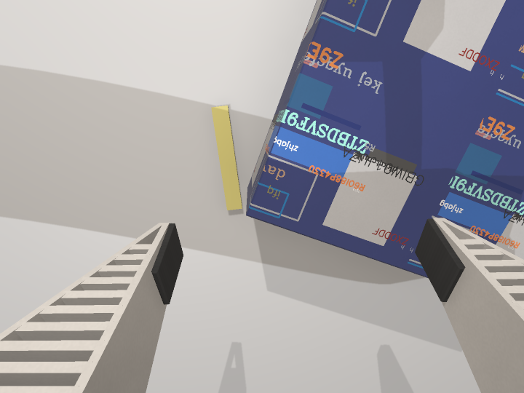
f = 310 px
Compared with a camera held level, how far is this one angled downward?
Around 76°.
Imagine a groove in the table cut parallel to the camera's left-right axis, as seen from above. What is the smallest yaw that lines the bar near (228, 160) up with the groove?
Around 83°.
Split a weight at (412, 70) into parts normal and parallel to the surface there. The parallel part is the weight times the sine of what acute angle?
Around 0°.
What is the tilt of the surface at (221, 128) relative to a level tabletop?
Around 0°.
